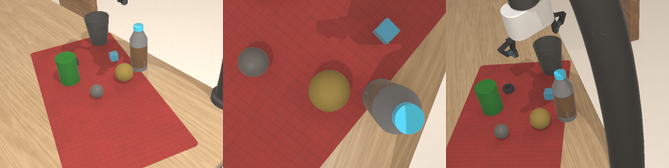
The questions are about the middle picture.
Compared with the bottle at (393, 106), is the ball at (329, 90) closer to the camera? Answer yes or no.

no

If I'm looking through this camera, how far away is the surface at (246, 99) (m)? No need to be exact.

From where the picture was taken, the surface at (246, 99) is about 0.43m away.

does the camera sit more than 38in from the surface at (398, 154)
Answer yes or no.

no

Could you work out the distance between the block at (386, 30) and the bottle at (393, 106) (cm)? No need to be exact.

Measured point to point, the block at (386, 30) and the bottle at (393, 106) are 14cm apart.

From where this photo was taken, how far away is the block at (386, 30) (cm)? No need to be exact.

Seen from the camera, the block at (386, 30) lies at a depth of 40cm.

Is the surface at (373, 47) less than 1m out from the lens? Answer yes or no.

yes

